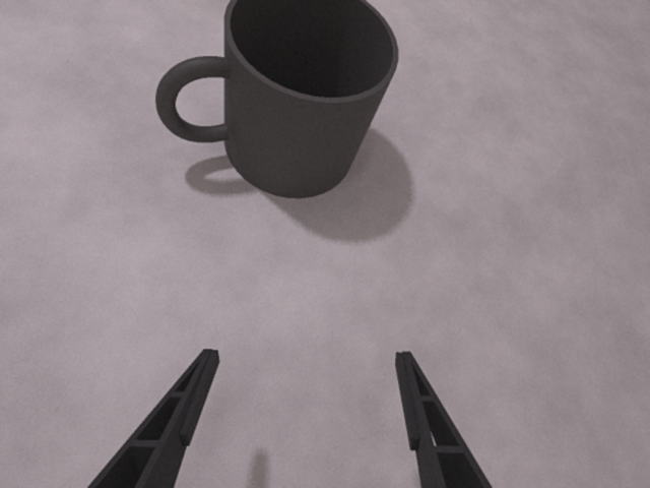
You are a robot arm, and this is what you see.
the depth at pixel (276, 222) (metres)? Answer: Approximately 0.254 m.
How far off is the mug seen at (279, 119) from whoever took this picture (metres)? Answer: About 0.201 m from the camera.
Straight-line distance, the mug seen at (279, 119) to pixel (282, 72) (metres)? Answer: roughly 0.095 m
what is distance of pixel (277, 196) to the camera
Measure in metres. Answer: Pixel (277, 196) sits about 0.262 m away.
Identify whichever of pixel (258, 408) and pixel (282, 72) lies farther from the camera. Answer: Farther: pixel (282, 72)
